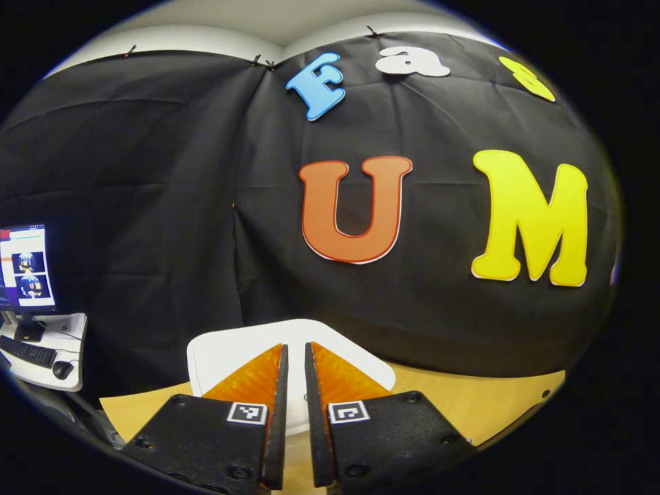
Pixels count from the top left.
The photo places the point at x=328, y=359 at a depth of 12 centimetres.
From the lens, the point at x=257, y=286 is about 69 centimetres away.
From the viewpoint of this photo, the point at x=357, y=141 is 50 centimetres away.
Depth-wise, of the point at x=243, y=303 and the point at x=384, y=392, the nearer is the point at x=384, y=392.
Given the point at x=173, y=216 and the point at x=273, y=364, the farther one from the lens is the point at x=173, y=216.
